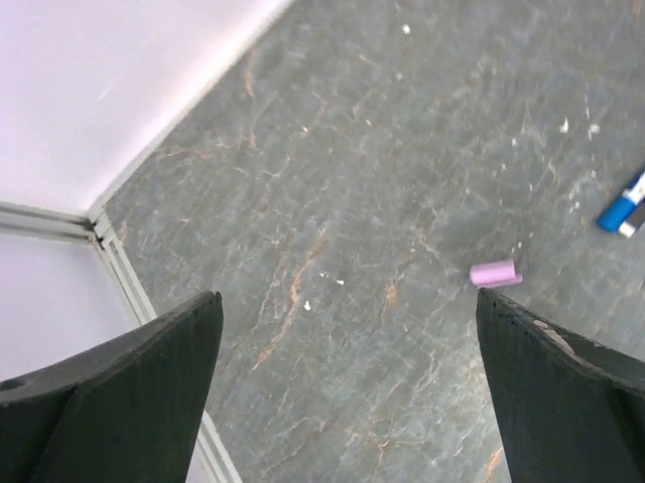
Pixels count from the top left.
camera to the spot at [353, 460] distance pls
Around 43.8 cm.

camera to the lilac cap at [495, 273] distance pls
Around 38.2 cm.

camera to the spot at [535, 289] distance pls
Around 38.3 cm.

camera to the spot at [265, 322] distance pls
Around 50.5 cm.

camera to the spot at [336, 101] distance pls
Around 50.1 cm.

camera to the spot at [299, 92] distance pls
Around 52.5 cm.

